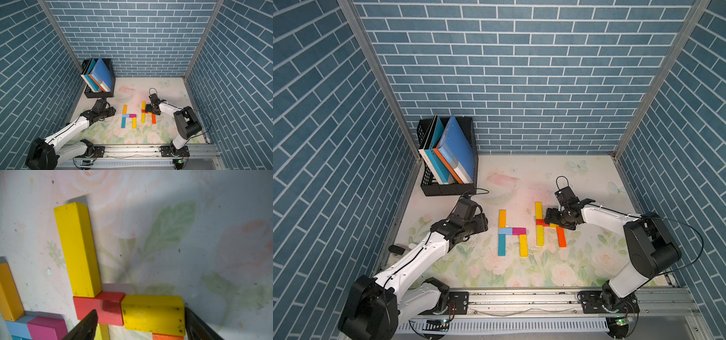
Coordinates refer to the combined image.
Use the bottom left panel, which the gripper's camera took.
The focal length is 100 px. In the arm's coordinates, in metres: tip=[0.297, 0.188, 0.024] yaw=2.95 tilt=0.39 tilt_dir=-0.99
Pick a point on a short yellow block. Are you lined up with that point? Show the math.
Short yellow block: pixel (153, 315)
Going straight down, the gripper lands at: (137, 311)
Error right in the image ≈ 0.016 m
Error up in the image ≈ 0.000 m
Image right, in the arm's axes = (cos(yaw), sin(yaw)) = (cos(2.95), sin(2.95)) = (-0.982, 0.190)
Image up, in the arm's axes = (-sin(yaw), cos(yaw)) = (-0.190, -0.982)
Move = error right * image right + error up * image up = 0.016 * (-0.982, 0.190) + 0.000 * (-0.190, -0.982) = (-0.016, 0.003) m
Goal = tip + move = (0.297, 0.188) + (-0.016, 0.003) = (0.281, 0.191) m
Distance to move = sqrt((-0.016)^2 + 0.003^2) = 0.016 m
Lined up (within 0.02 m)? 0.016 < 0.02, so yes
